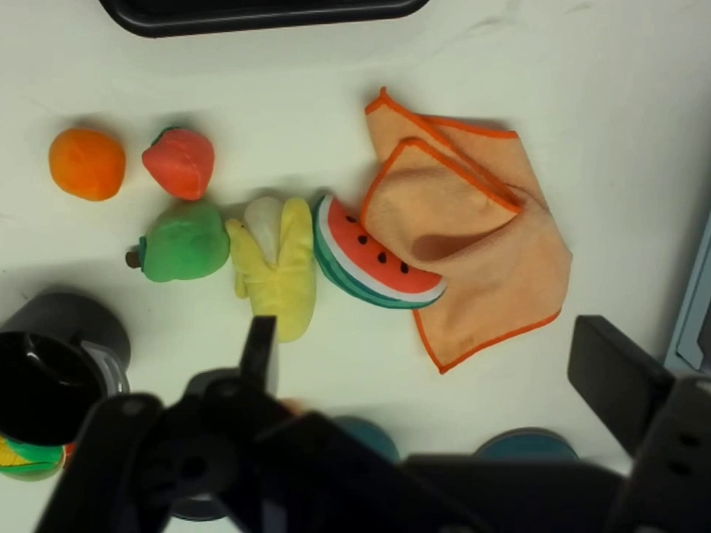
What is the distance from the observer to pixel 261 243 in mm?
429

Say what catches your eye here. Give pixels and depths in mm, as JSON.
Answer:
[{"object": "green pear plush toy", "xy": [187, 243], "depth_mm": 410}, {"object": "yellow banana plush toy", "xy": [286, 285], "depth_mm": 439}, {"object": "black pot", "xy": [87, 326], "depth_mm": 433}]

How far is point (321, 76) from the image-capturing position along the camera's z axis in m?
0.424

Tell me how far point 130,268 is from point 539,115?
1.204 feet

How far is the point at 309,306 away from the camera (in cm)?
45.8

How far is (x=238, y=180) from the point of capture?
450mm

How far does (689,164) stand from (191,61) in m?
0.424

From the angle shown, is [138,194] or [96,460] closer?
[96,460]

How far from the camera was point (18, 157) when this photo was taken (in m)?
0.423

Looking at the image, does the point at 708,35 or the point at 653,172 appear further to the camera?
the point at 653,172

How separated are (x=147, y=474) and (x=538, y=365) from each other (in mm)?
520

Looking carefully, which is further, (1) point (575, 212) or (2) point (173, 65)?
(1) point (575, 212)

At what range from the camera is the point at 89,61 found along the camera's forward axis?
0.400 metres

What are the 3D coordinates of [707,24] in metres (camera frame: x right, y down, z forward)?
(0.270, -0.187, 0.441)

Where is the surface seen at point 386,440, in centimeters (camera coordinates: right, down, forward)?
(3.1, 17.9, 55.9)

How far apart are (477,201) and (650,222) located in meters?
0.180

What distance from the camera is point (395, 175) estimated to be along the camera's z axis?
441 mm

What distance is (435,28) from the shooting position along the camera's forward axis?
1.377 feet
